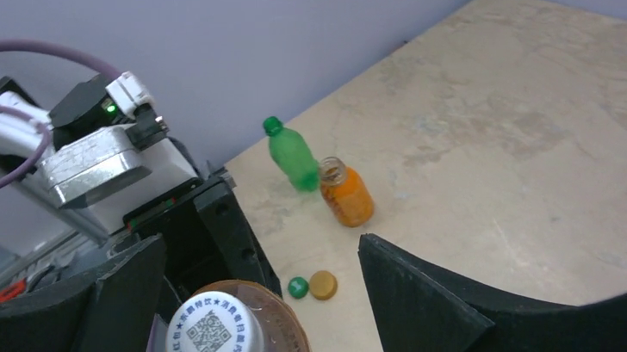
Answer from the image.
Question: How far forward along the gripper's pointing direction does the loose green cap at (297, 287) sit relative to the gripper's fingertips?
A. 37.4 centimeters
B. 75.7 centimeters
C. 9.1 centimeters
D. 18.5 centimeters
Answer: D. 18.5 centimeters

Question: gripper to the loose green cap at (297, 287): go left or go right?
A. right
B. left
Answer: A. right

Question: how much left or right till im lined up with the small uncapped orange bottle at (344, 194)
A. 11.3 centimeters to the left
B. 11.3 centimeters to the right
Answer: B. 11.3 centimeters to the right

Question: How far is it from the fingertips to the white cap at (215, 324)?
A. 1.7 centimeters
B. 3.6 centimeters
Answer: B. 3.6 centimeters

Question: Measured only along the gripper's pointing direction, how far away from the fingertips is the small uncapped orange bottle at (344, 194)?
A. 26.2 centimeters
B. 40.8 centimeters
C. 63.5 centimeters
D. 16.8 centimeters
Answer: A. 26.2 centimeters

